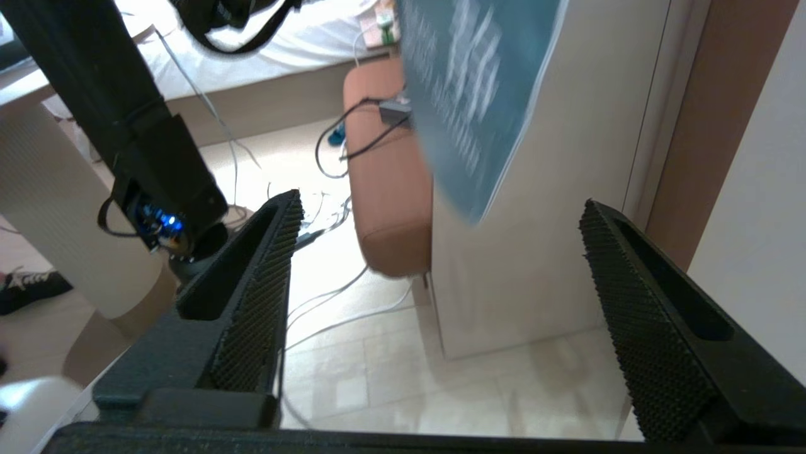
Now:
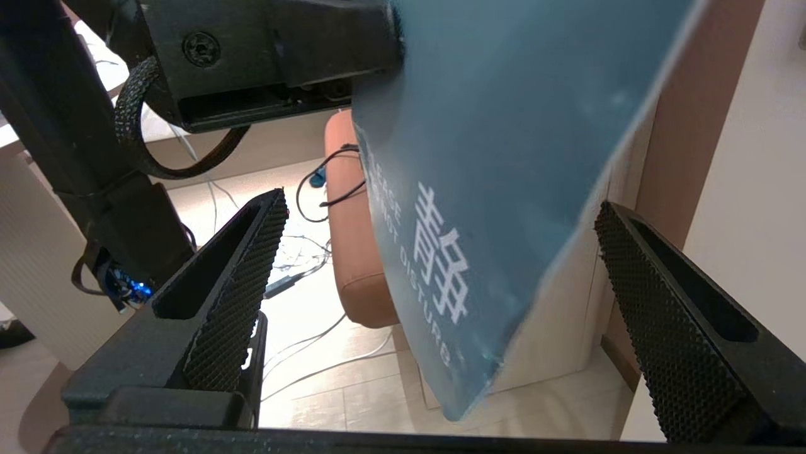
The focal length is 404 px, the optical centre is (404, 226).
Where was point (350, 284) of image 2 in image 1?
[371, 234]
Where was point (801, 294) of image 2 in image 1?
out of view
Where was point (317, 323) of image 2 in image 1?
[338, 277]
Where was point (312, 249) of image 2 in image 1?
[331, 207]
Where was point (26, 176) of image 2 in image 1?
[56, 132]
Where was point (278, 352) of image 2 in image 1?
[299, 305]
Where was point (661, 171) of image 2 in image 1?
[697, 120]
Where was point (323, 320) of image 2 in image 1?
[344, 275]
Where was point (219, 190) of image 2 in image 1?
[240, 148]
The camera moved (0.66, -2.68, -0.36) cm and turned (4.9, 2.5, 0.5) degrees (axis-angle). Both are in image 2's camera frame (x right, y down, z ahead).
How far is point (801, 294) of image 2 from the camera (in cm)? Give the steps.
In image 1: out of view, so can't triangulate
Estimated depth ≈ 27.6 cm
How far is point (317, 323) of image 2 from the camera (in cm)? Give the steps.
In image 1: (338, 277)
Lens distortion: small
With the camera's turn undone = (338, 277) rotated by (-4.9, -2.5, -0.5) degrees = (319, 314)
Parallax in y = 314 − 323 = -9 px, too small to triangulate
Estimated depth ≈ 122.2 cm
